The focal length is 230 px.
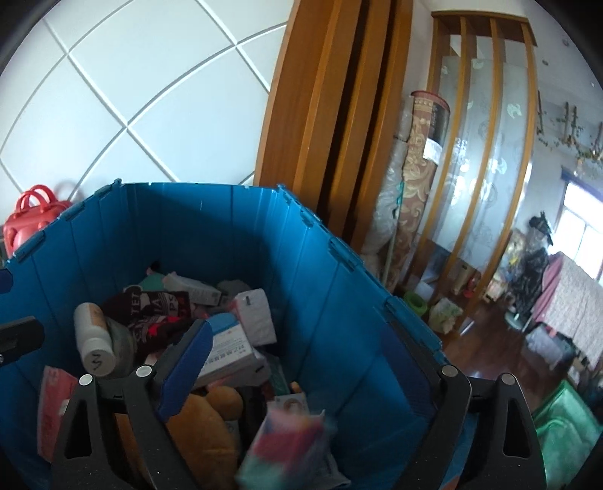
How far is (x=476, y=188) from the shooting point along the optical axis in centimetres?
80.8

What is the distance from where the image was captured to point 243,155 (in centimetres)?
69.3

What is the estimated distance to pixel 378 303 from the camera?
0.618ft

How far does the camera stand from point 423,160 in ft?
2.774

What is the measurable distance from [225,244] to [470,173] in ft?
3.830

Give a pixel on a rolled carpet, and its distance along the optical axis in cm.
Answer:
(418, 150), 83.8 cm

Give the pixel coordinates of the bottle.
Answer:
(94, 339)

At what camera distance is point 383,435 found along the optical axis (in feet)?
0.468

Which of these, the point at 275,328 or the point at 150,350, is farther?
the point at 275,328

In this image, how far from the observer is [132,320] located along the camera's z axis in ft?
0.965

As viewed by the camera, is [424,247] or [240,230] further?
[424,247]

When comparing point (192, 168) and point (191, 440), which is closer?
point (191, 440)

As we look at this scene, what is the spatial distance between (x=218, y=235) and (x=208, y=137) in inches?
13.39

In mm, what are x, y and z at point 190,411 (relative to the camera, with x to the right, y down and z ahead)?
(-95, 137, 157)

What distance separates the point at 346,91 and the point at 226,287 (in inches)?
27.87

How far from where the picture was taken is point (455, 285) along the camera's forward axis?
88.61 inches

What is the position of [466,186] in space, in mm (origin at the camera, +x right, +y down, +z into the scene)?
(858, -357, 914)

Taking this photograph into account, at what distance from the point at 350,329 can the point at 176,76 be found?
2.507ft

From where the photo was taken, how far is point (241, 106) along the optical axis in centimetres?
60.4

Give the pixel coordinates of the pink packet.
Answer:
(290,441)

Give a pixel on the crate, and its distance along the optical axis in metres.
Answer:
(226, 226), 0.521 metres
